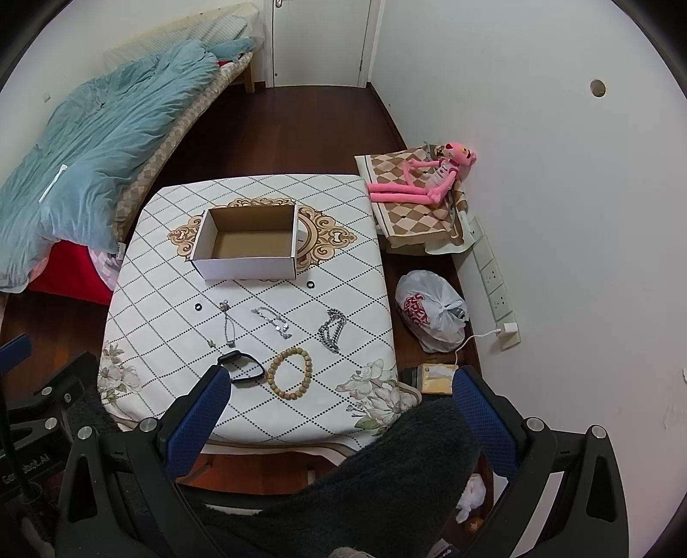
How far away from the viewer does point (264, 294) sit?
450 mm

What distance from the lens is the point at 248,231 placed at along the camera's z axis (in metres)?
0.505

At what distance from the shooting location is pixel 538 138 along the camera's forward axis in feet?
1.453

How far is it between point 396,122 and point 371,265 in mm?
1456

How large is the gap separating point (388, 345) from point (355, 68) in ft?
8.177

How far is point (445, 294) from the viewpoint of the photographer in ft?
2.646

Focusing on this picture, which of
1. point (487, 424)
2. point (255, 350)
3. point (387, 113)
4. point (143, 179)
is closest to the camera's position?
point (487, 424)

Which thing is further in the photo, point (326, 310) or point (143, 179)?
point (143, 179)

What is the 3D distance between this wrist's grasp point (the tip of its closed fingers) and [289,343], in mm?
302

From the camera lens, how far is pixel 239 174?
1.225 m

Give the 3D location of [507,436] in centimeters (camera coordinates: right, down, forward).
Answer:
(5.1, 4.4, 6.1)

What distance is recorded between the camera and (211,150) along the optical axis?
4.343 feet

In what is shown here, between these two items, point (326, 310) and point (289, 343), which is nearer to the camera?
point (289, 343)

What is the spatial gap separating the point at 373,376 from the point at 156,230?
560 millimetres

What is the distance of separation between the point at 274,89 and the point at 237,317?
7.829 feet

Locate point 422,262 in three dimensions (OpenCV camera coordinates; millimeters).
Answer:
(323, -115, 1019)

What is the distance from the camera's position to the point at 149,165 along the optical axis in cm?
61.8

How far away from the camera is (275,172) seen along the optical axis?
1.246m

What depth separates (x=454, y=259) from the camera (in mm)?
969

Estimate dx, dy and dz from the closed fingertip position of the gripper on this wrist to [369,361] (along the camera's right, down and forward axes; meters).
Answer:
(0.043, 0.075, 0.284)

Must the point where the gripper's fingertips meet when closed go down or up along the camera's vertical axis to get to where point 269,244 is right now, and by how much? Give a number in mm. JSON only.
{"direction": "up", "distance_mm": 127}

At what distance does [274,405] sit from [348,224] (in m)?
0.376

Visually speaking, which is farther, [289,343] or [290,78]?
[290,78]

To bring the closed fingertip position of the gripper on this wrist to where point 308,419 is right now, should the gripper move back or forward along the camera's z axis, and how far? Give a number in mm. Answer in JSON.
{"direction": "forward", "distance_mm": 233}

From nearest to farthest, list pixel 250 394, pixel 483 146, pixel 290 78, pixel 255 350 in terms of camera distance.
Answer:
pixel 250 394
pixel 255 350
pixel 483 146
pixel 290 78

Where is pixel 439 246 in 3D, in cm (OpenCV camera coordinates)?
(33.1, -15.4, 85.1)

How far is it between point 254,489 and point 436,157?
4.455 feet
